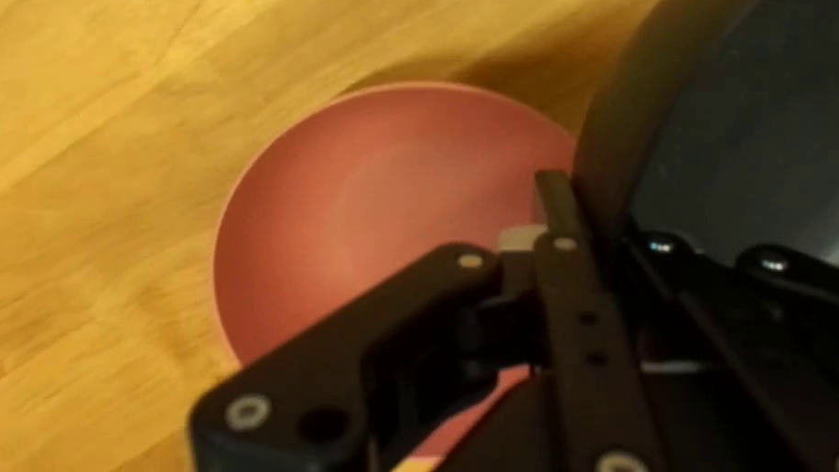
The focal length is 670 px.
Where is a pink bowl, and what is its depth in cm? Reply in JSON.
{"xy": [392, 177], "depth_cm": 31.5}
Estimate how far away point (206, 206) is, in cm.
33.2
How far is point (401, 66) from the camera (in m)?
0.314
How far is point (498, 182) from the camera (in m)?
0.312
